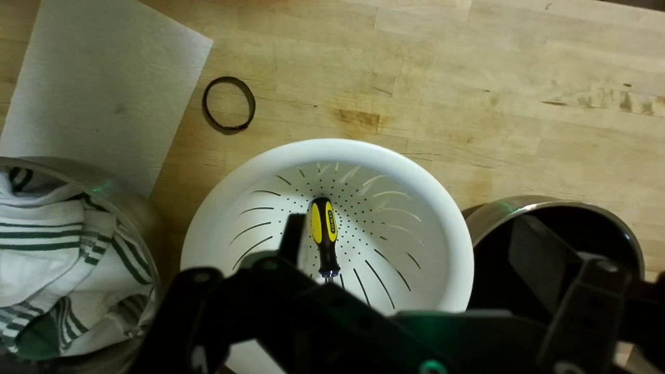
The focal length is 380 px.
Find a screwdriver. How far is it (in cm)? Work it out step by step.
Pixel: (323, 224)
Edges: (316, 198), (334, 277)
Apparent span = √((334 - 316)² + (277 - 198)²) = 81 px
Physical span ≈ 9.5 cm
Distance from the camera = focal length · physical span / apparent span = 380 · 9.5 / 81 = 44.6 cm
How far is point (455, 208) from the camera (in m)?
0.331
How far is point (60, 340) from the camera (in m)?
0.407
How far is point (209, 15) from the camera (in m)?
0.412
